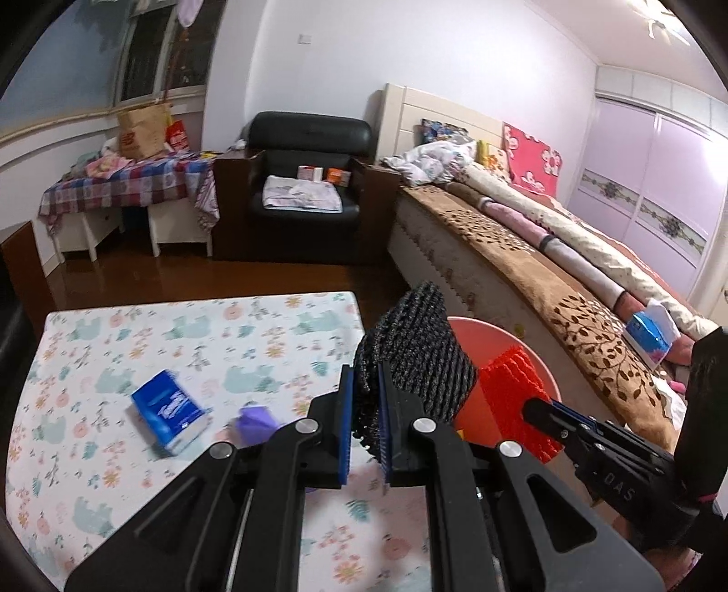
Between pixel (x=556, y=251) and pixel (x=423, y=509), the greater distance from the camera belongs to pixel (x=556, y=251).
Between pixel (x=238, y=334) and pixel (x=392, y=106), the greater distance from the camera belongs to pixel (x=392, y=106).
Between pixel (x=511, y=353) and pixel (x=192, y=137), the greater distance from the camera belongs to pixel (x=192, y=137).
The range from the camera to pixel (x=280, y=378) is 287 mm.
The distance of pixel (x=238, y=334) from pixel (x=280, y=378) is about 87 mm.
